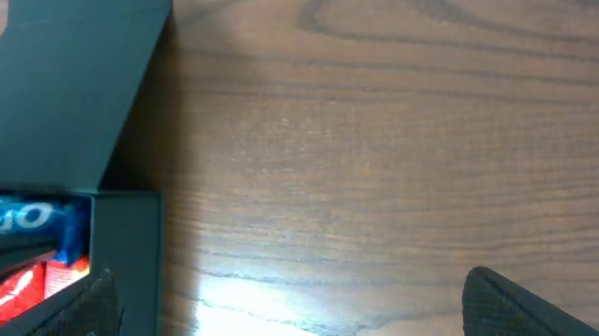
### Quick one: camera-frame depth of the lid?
33.0 cm

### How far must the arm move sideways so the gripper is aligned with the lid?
Left: 20.9 cm

